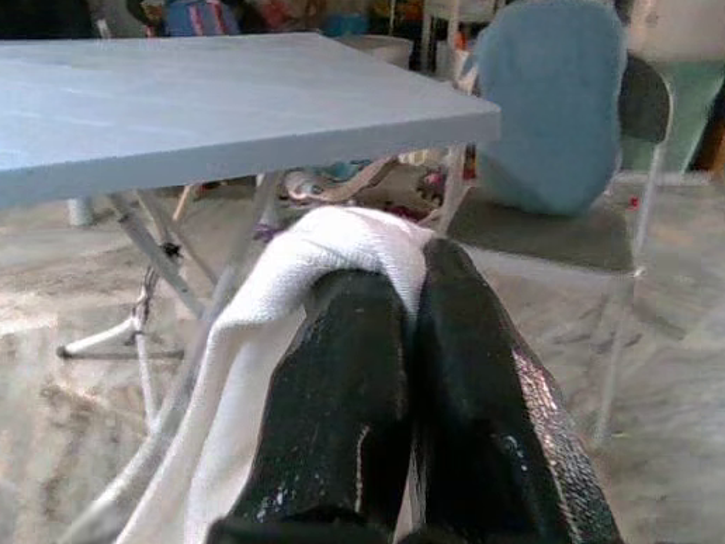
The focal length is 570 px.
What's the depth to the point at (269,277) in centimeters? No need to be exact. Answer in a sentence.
Measured from the camera, the point at (269,277) is 9 centimetres away.
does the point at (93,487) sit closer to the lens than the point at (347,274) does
no
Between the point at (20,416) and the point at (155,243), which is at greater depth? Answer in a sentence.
Between the point at (155,243) and the point at (20,416), the one that lies farther from the camera is the point at (20,416).
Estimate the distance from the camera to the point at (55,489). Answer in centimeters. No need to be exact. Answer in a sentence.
The distance between the camera and the point at (55,489) comes out to 105 centimetres.
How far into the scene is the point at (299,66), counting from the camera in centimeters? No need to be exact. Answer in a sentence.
Measured from the camera, the point at (299,66) is 94 centimetres away.
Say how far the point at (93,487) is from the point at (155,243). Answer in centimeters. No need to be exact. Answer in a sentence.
The 3D distance between the point at (93,487) and the point at (155,243) comes to 52 centimetres.
